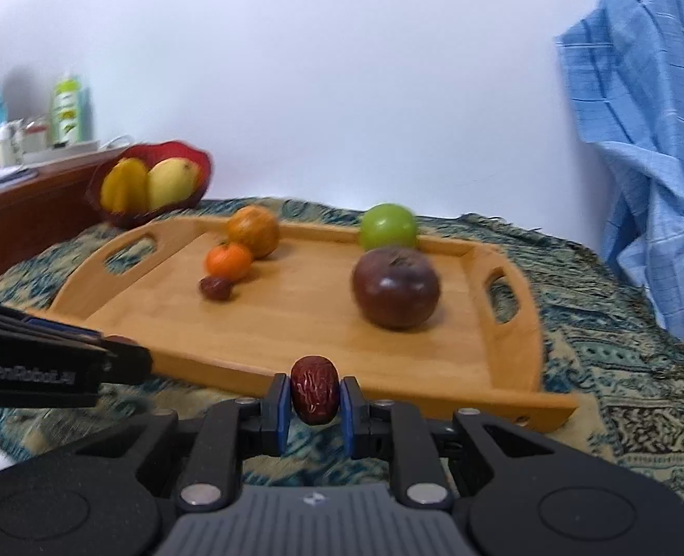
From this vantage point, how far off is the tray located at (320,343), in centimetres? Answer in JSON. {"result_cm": 25.3}
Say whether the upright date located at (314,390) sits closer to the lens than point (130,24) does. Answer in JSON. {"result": true}
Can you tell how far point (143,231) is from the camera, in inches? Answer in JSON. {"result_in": 14.2}
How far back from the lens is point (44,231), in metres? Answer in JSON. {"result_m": 0.497}
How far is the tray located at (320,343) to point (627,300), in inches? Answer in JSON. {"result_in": 15.1}
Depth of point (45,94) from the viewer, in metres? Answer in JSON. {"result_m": 0.752}
